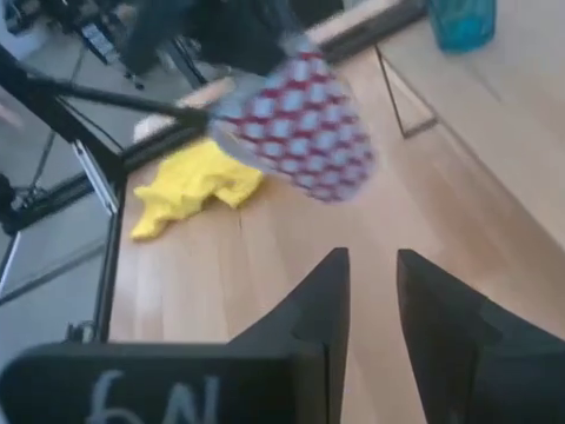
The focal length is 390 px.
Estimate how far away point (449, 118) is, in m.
0.354
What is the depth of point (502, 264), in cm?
40.9
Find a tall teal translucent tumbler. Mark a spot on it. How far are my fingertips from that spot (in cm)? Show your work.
Where the fingertips would meet: pixel (370, 276), depth: about 10.9 cm
Tall teal translucent tumbler: pixel (463, 18), depth: about 38.7 cm
Ahead = object depth - fingertip depth = 38.7 - 10.9 = 27.8 cm
Right of the fingertips: about 12.2 cm
Down from the fingertips: about -21.4 cm
Total distance = sqrt(ahead^2 + right^2 + down^2) = sqrt(27.8^2 + 12.2^2 + (-21.4)^2) = 37.1 cm
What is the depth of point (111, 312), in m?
0.565
